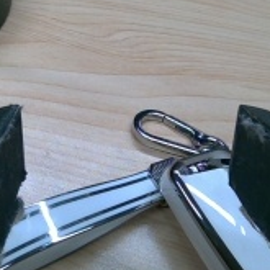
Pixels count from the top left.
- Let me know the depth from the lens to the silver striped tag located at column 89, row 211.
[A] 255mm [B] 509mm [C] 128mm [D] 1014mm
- [C] 128mm
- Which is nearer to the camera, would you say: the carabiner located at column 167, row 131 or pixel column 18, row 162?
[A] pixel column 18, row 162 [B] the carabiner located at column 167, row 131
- [A] pixel column 18, row 162
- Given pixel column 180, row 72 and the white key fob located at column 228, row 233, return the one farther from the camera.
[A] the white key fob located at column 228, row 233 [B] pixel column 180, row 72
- [B] pixel column 180, row 72
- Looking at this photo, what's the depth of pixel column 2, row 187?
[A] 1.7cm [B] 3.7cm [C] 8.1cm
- [C] 8.1cm
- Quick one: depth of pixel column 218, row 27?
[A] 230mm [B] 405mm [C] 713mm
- [A] 230mm
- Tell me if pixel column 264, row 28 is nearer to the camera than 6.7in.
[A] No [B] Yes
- [A] No
